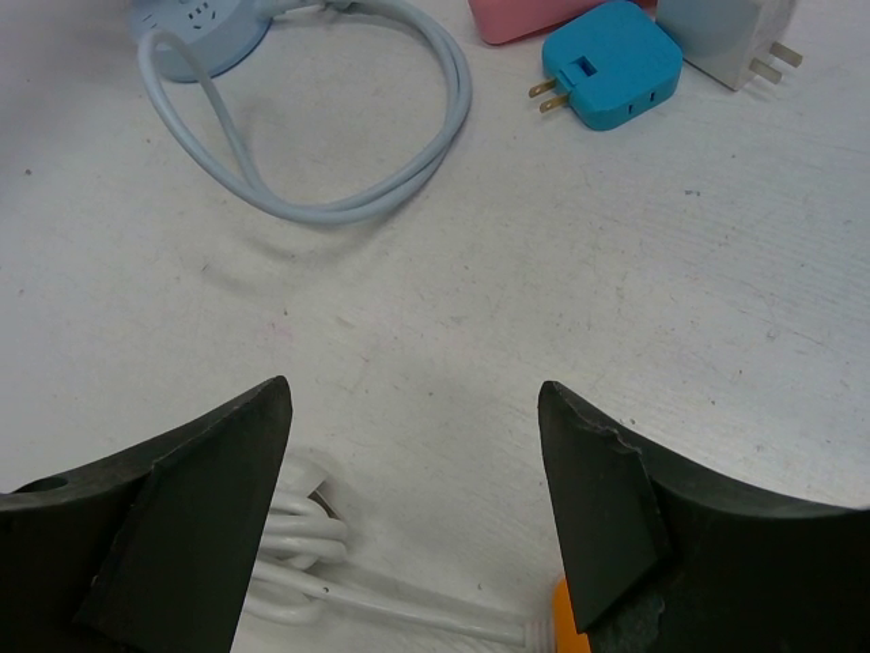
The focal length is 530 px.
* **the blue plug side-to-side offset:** right: 0.10 meters
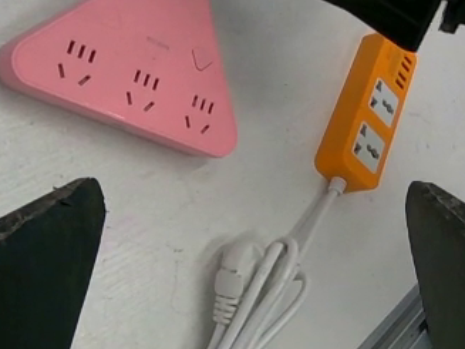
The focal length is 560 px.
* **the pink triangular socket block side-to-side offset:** left: 0.08 meters
